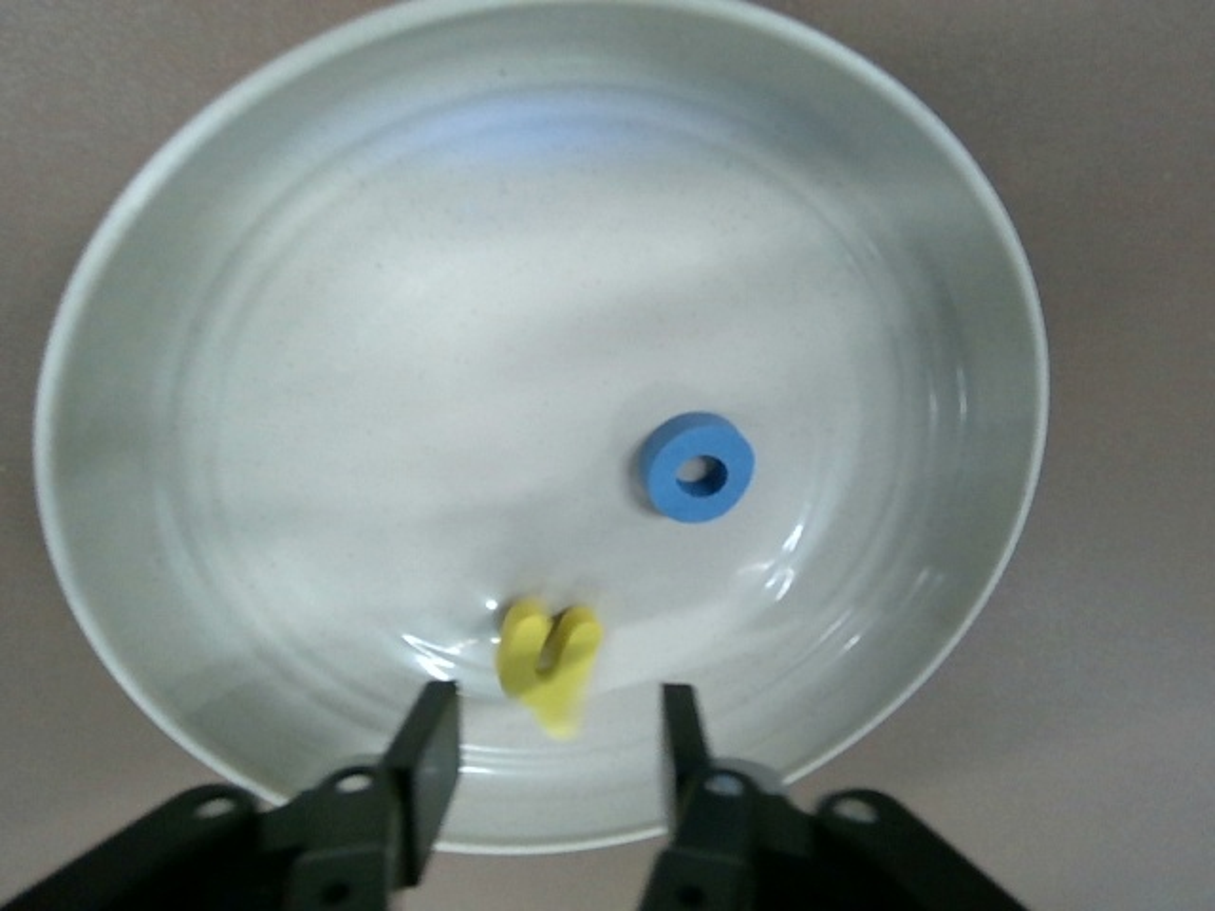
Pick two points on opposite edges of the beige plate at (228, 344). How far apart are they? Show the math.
Real span ≈ 18.7 cm
Opposite edges: (35, 427), (1045, 427)
Span in the image = 1045 − 35 = 1010 px
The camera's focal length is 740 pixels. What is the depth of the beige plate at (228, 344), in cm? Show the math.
Depth = focal length × real span ÷ span in the image = 740 × 18.7 ÷ 1010 = 13.7 cm
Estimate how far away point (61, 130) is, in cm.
12.5
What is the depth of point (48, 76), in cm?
12.1
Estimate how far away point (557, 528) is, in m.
0.17
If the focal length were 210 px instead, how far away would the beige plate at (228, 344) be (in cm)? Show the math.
Depth = focal length × real span ÷ span in the image = 210 × 18.7 ÷ 1010 = 3.9 cm
